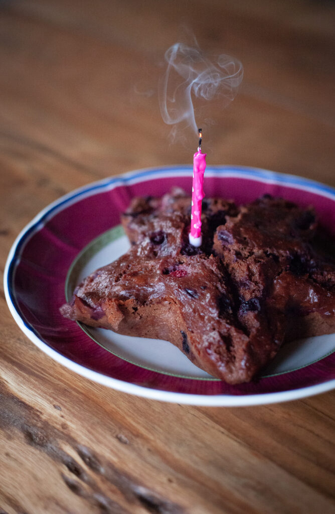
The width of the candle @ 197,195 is 0.6 cm.
